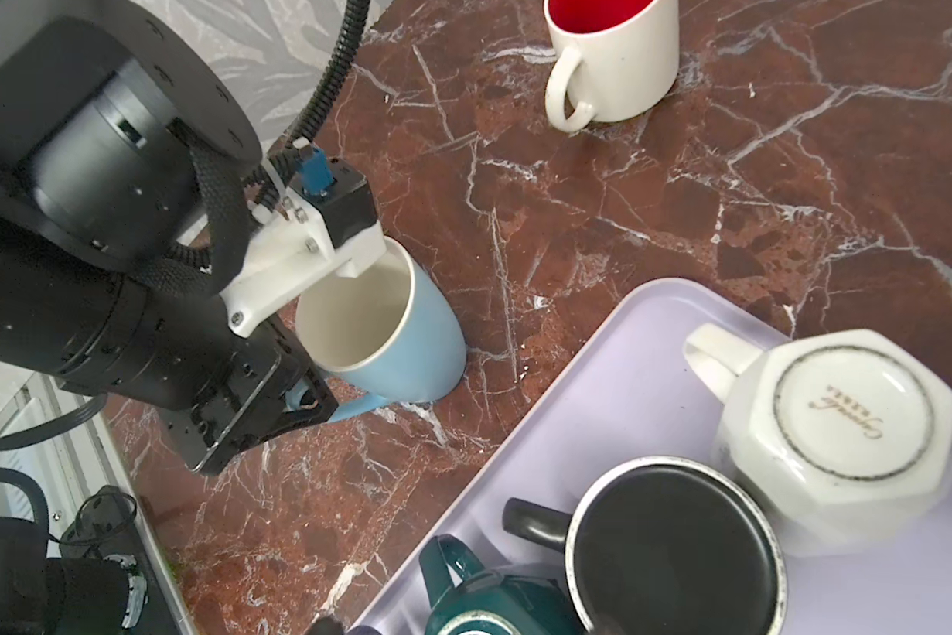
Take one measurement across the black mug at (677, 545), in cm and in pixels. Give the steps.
True size ≈ 7.9 cm
Edges: (584, 623), (743, 491)
Size in the image = √((743 - 584)² + (623 - 491)²) = 207 px
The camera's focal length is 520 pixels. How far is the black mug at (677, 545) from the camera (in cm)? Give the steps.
Depth = focal length × true size / size in the image = 520 × 7.9 / 207 = 19.8 cm
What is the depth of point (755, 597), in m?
0.190
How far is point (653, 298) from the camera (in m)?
0.337
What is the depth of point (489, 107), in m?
0.464
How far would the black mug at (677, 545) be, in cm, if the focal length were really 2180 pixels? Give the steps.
Depth = focal length × true size / size in the image = 2180 × 7.9 / 207 = 83.2 cm
